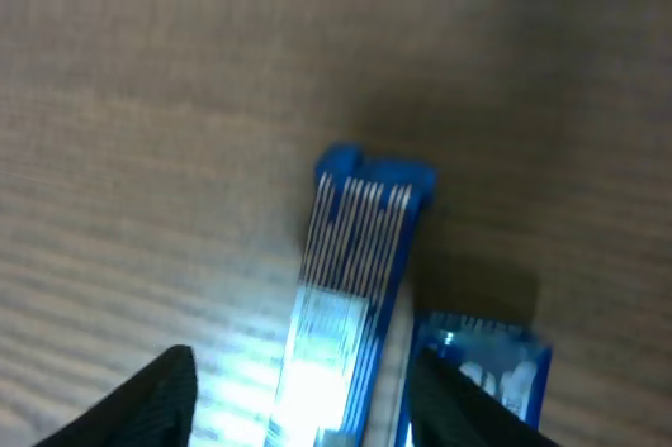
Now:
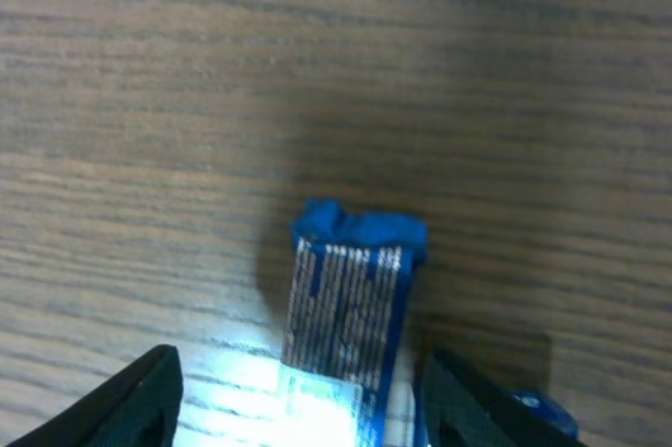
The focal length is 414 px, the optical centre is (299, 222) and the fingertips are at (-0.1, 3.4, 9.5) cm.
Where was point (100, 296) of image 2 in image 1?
[138, 225]
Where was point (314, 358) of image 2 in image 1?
[328, 278]
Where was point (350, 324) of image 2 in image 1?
[361, 252]
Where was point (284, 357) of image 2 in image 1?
[301, 276]
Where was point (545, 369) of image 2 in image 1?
[532, 306]
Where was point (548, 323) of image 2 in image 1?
[538, 267]
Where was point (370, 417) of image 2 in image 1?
[372, 332]
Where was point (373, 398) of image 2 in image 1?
[377, 313]
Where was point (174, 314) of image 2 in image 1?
[203, 243]
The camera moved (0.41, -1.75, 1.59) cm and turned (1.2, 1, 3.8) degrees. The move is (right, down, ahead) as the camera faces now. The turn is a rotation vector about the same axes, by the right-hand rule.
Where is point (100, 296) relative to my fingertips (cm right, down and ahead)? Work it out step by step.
Same point in image 1: (138, 225)
Lens distortion: small
Corrected for the turn = (138, 225) rotated by (-1.2, -1, -3.8) degrees = (130, 245)
Parallax in y = 245 − 296 = -51 px
Pixels from centre = 245 − 222 = 23 px
Depth = (focal length × move down − pixels from centre × move ahead) ÷ parallax = (414 × (-1.75) − 23 × 1.59) ÷ (-51) = (-724.5 − 36.57) ÷ (-51) = -761.07 ÷ (-51) = 14.9 cm
Right of the camera = (x − centre x) × depth ÷ focal length = (100 − 299) × 14.9 ÷ 414 = -7.2 cm
Down from the camera = (y − centre y) × depth ÷ focal length = (296 − 222) × 14.9 ÷ 414 = 2.7 cm
From the fingertips = (right, down, depth) − fingertips = (-7.2, 2.7, 14.9) − (-0.1, 3.4, 9.5) = (-7.1, -0.7, 5.4) cm
Is that point where the fingertips would close? no
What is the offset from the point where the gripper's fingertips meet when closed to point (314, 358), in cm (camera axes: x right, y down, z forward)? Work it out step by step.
Same point in image 1: (328, 278)
Lens distortion: small
Corrected for the turn = (328, 278) rotated by (-1.2, -1, -3.8) degrees = (325, 285)
Parallax in y = 285 − 358 = -73 px
Pixels from centre = 285 − 222 = 63 px
Depth = (focal length × move down − pixels from centre × move ahead) ÷ parallax = (414 × (-1.75) − 63 × 1.59) ÷ (-73) = (-724.5 − 100.17) ÷ (-73) = -824.67 ÷ (-73) = 11.3 cm
Right of the camera = (x − centre x) × depth ÷ focal length = (314 − 299) × 11.3 ÷ 414 = 0.4 cm
Down from the camera = (y − centre y) × depth ÷ focal length = (358 − 222) × 11.3 ÷ 414 = 3.7 cm
From the fingertips = (right, down, depth) − fingertips = (0.4, 3.7, 11.3) − (-0.1, 3.4, 9.5) = (0.5, 0.3, 1.8) cm
Is that point where the fingertips would close? maybe
